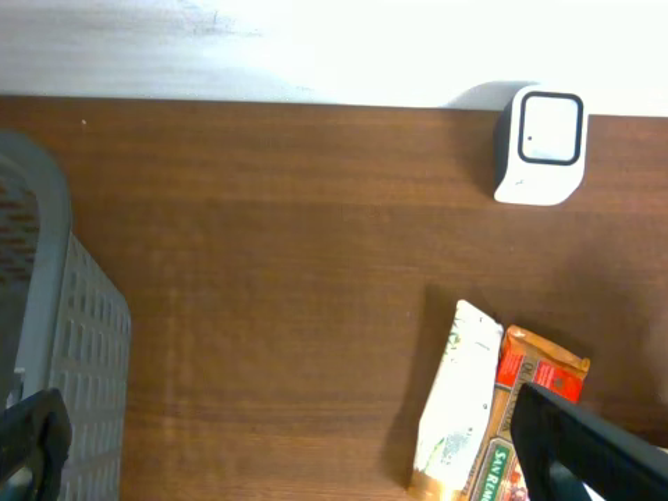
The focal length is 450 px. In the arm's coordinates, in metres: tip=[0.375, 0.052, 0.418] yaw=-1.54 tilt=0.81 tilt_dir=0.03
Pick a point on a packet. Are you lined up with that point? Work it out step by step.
Packet: at (461, 397)
Where the gripper would land if it went straight down: (291, 416)
Offset right in the image ≈ 0.179 m
Offset up in the image ≈ 0.021 m
Image right, in the arm's axes = (cos(yaw), sin(yaw)) = (cos(-1.54), sin(-1.54)) = (0.031, -1.000)
Image up, in the arm's axes = (-sin(yaw), cos(yaw)) = (1.000, 0.031)
Move = offset right * image right + offset up * image up = 0.179 * (0.031, -1.000) + 0.021 * (1.000, 0.031) = (0.027, -0.178) m
Target = tip + move = (0.375, 0.052) + (0.027, -0.178) = (0.402, -0.126) m
Distance to move = sqrt(0.027^2 + (-0.178)^2) = 0.180 m
Lined up (within 0.02 m)? 0.180 >= 0.02, so no
